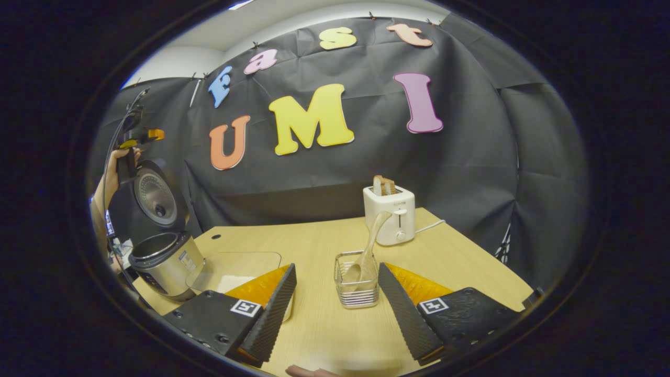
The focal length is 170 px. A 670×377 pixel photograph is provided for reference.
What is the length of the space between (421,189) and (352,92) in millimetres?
529

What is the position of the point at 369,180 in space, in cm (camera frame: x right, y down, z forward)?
(14.6, -10.5, 65.4)

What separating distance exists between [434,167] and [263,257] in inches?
28.61

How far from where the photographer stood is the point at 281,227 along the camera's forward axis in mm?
758

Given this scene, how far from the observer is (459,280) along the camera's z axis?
0.252 m

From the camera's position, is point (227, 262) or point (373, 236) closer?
point (373, 236)

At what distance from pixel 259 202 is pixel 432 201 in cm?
79.4

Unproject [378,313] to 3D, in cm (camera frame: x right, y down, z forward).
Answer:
(8.0, 21.2, 23.0)

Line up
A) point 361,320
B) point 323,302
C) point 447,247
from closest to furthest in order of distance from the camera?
point 361,320 → point 323,302 → point 447,247

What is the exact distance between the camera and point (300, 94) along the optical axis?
2.009 ft

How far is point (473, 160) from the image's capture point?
0.504 metres

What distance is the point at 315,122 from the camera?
0.630 m

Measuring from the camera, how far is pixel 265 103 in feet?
2.187

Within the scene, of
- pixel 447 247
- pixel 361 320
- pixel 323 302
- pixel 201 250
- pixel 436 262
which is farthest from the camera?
pixel 201 250

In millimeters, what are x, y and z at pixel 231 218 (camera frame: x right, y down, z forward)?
(-578, 92, 874)

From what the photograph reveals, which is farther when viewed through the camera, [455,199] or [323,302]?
[455,199]

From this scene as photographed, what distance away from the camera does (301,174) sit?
0.704 meters

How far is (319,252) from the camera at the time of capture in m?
0.498

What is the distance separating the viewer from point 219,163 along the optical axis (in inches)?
30.84

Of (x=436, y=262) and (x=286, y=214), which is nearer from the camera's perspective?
(x=436, y=262)

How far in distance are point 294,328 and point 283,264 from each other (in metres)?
0.246

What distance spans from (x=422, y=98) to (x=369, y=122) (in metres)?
0.250

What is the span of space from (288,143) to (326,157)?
0.193 metres
